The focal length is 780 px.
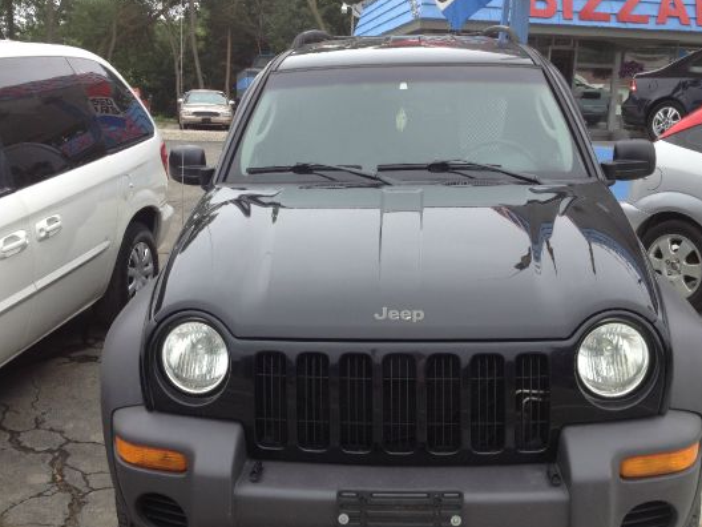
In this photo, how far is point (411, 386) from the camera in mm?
2146

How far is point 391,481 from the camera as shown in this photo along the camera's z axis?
212 cm

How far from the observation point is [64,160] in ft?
13.8

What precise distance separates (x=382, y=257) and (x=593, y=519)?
0.94 meters

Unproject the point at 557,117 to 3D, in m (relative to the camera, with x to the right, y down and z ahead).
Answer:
(0.90, -0.64, 3.37)

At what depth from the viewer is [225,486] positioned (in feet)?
6.80

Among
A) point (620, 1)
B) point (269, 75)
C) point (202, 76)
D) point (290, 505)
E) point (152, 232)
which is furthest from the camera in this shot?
point (202, 76)

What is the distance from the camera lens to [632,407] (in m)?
2.14

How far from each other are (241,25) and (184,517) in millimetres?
49030

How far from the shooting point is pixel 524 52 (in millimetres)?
3764

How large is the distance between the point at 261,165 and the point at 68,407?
1705 mm

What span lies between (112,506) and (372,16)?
19.5 metres

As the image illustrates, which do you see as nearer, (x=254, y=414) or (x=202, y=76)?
(x=254, y=414)

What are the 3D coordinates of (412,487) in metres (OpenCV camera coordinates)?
(0.17, 0.60, 2.08)

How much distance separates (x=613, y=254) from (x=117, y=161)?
10.8 feet

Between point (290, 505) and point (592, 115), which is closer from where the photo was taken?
point (290, 505)

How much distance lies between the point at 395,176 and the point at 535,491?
146 cm

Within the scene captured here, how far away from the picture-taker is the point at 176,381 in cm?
222

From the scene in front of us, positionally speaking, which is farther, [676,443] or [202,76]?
[202,76]

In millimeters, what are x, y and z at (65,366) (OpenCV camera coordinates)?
(-1645, 594, 4505)

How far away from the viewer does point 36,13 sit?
43.3 metres

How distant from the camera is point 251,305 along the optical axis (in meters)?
2.23

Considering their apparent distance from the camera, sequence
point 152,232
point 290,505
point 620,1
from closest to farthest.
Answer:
point 290,505
point 152,232
point 620,1
